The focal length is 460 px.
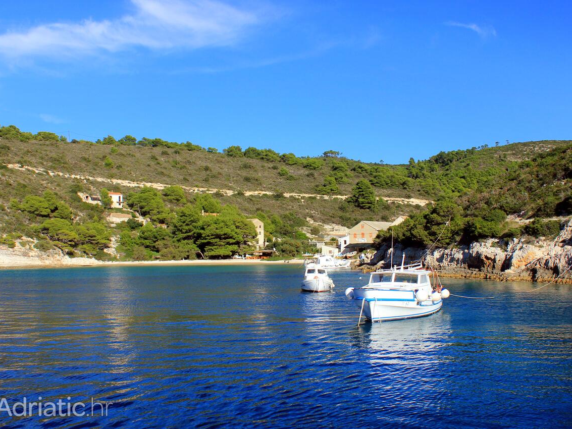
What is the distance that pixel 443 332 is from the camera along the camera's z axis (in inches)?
790

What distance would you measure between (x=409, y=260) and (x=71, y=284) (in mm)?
37276

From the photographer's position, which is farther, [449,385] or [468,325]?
[468,325]

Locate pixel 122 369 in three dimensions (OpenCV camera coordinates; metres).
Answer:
(-5.14, 4.88, 14.55)

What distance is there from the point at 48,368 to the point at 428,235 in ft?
149

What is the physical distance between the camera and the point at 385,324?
71.5ft

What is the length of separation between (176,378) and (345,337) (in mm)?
7797

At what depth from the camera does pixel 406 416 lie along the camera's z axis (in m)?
10.8

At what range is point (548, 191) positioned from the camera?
48.2 meters

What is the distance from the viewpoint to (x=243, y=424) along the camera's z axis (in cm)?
1028

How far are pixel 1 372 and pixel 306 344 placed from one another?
33.4 ft

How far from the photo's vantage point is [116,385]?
13.0m

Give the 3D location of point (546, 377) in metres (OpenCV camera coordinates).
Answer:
(7.56, 4.74, 13.58)

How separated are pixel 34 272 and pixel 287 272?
110ft

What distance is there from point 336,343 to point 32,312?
60.4ft

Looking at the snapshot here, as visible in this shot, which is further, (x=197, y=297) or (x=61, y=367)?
(x=197, y=297)

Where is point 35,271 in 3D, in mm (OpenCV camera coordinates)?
(-33840, 7736, 62057)

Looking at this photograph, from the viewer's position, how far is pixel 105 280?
47.7 m

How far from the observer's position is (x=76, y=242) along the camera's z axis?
250ft

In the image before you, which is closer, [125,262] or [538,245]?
[538,245]

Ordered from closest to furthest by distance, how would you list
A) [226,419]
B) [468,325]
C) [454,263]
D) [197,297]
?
1. [226,419]
2. [468,325]
3. [197,297]
4. [454,263]

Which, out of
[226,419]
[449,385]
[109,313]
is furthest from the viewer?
[109,313]

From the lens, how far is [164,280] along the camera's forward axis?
47993 millimetres
